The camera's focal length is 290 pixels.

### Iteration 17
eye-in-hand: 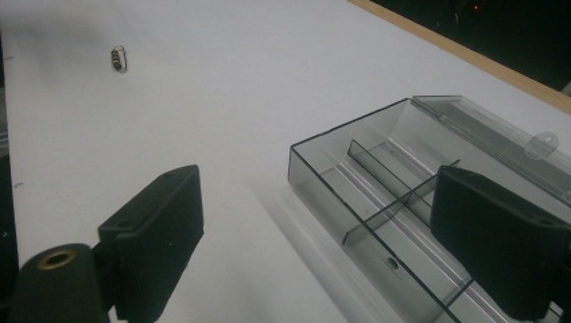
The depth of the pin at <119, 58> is 0.327 m.
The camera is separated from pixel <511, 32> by 1.766 m.

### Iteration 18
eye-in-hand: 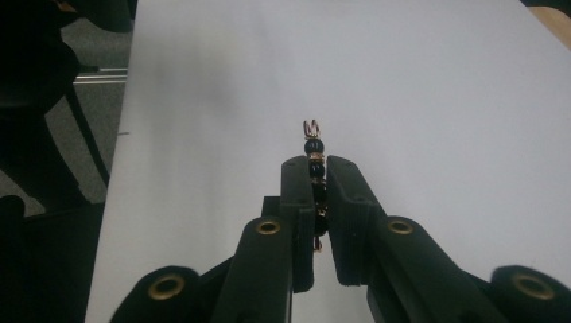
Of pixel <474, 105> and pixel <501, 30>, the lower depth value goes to pixel <474, 105>.
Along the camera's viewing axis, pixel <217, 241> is 0.194 m out.

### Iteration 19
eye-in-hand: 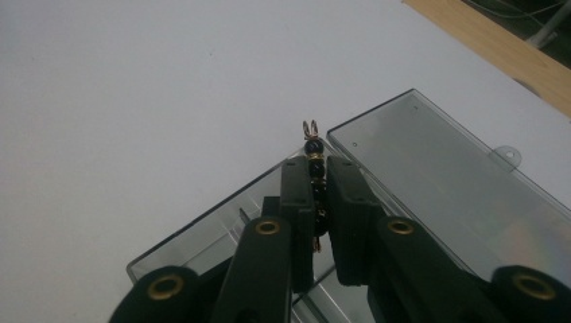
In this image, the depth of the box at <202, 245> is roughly 0.188 m.
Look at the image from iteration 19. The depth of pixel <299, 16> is 0.306 m.
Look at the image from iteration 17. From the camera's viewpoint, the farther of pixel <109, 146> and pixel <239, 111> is pixel <239, 111>.
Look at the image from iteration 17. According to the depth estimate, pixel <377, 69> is 0.369 m from the camera.
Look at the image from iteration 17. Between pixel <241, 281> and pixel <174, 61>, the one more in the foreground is pixel <241, 281>.
